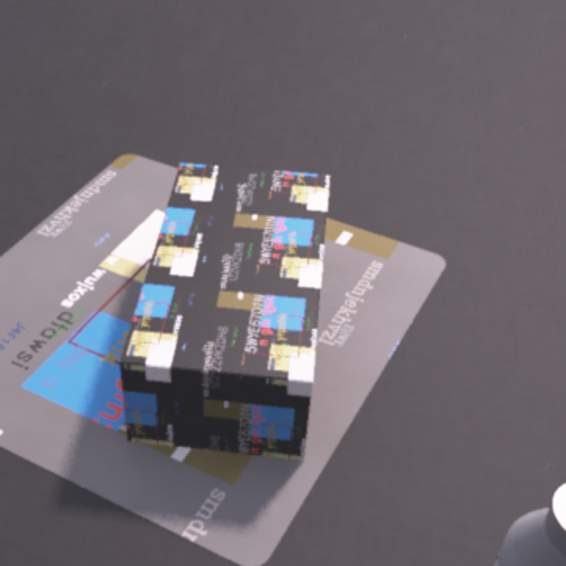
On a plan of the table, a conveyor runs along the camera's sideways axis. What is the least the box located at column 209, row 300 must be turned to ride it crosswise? 2 deg
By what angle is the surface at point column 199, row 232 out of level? 0 deg
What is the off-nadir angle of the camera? 49 deg
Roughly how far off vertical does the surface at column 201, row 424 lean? 0 deg
